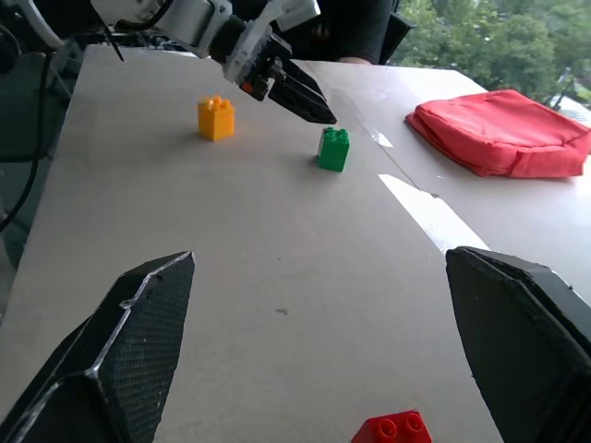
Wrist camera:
The z-distance from the camera to the red cube at (x=390, y=430) is 0.174 metres.
The z-distance from the camera to the surface at (x=306, y=385) is 0.223 metres.
The z-distance from the camera to the surface at (x=286, y=225) is 0.333 metres.
The z-distance from the camera to the surface at (x=136, y=221) is 0.311 metres.
The z-distance from the camera to the surface at (x=238, y=372) is 0.224 metres.
